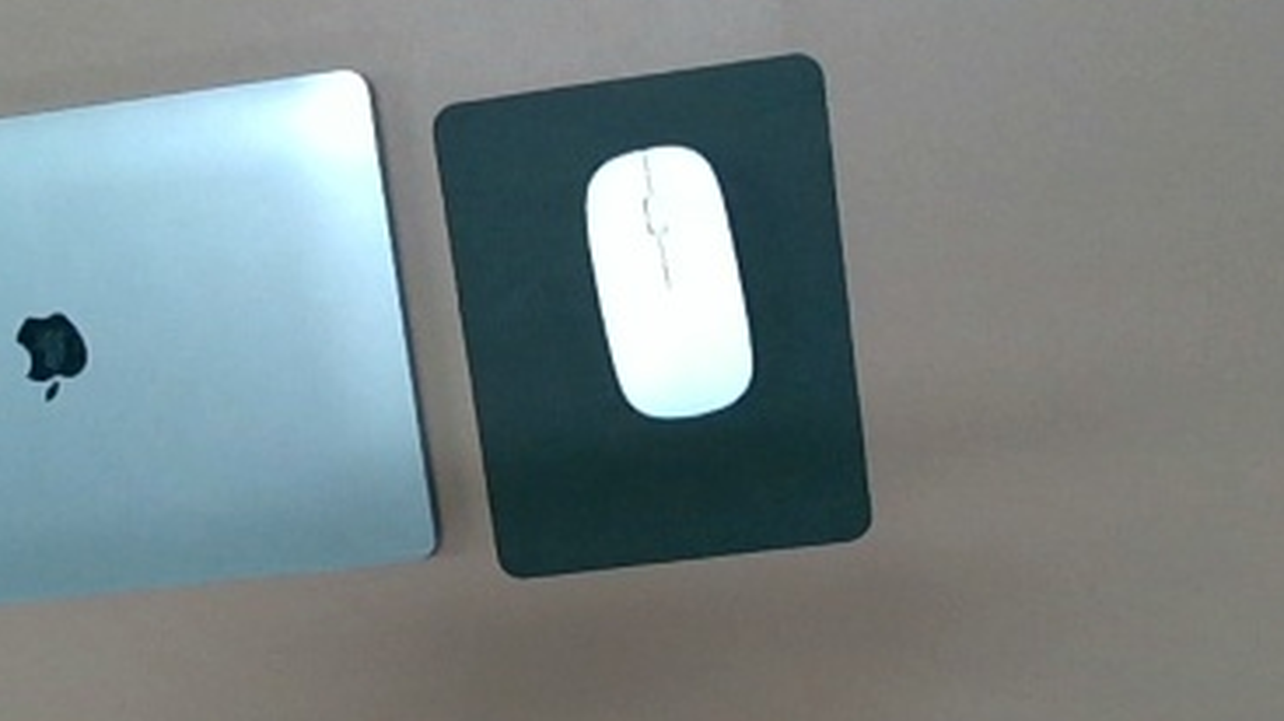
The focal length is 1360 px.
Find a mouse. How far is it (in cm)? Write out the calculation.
Pixel: (669, 281)
Opposite edges: (643, 152), (693, 413)
Span in pixels = √((693 − 643)² + (413 − 152)²) = 266 px
Actual span ≈ 11.3 cm
Depth = focal length × actual span ÷ span in pixels = 1360 × 11.3 ÷ 266 = 57.8 cm
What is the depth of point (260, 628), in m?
0.614
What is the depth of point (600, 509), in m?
0.594
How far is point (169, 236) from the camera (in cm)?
57.8
